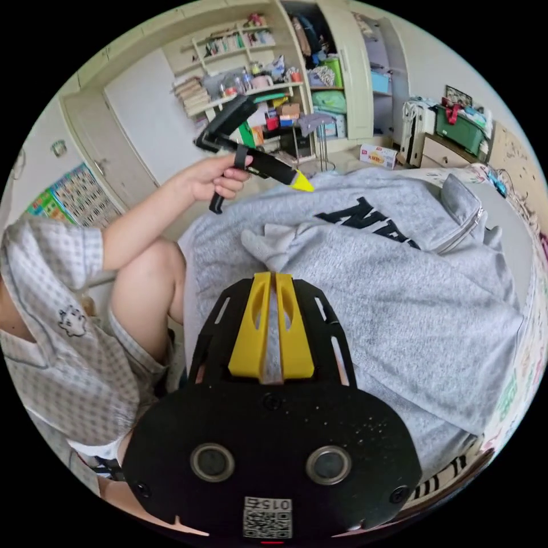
(1) How far back from the lens is the surface at [391, 369]?
Solution: 0.180 meters
(2) Relative to the camera, is the surface at [339, 178] farther off than the surface at [306, 270]? True or false?
Solution: true
(3) How much extra depth does the surface at [385, 344] have over the surface at [234, 318]?
Solution: 0.123 meters
(4) How far does the surface at [278, 150] lie from the point of view of this shot?
Solution: 2.411 meters
(5) Estimate the distance from the camera to the surface at [368, 374].
Solution: 0.188 meters
(6) How far does the surface at [306, 270] sit from the surface at [234, 318]?
Solution: 0.226 meters
